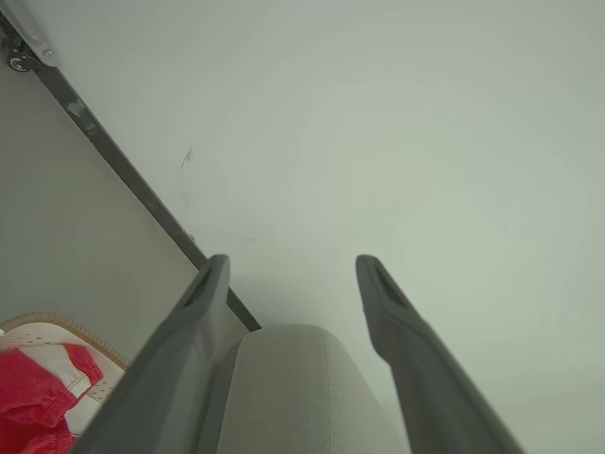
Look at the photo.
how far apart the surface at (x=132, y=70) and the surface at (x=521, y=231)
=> It's about 0.999 meters.
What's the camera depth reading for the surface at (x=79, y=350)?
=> It's about 0.386 meters away.
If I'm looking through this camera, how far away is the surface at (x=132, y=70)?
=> About 0.646 meters.
